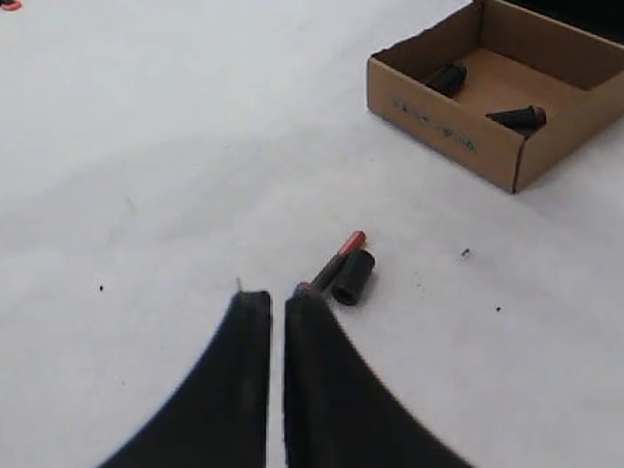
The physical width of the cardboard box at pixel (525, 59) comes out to 0.173 metres.
